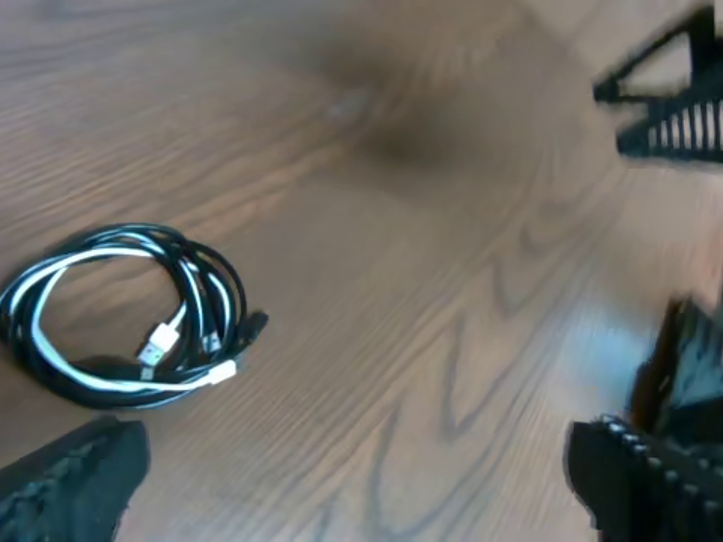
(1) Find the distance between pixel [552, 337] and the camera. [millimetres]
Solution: approximately 473 millimetres
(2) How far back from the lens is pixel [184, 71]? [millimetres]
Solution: approximately 435 millimetres
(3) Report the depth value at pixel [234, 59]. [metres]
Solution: approximately 0.470 metres
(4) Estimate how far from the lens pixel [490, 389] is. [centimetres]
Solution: approximately 41.1 centimetres
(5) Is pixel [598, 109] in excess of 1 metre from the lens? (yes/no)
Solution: no
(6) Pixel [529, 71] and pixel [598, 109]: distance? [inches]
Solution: approximately 5.4 inches
